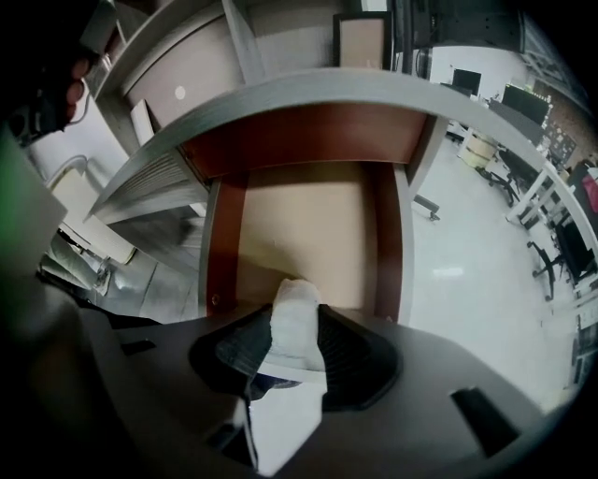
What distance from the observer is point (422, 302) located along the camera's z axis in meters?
0.536

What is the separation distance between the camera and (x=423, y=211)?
819mm

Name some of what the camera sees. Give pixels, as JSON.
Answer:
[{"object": "open drawer", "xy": [299, 219]}, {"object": "desk", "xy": [308, 88]}]
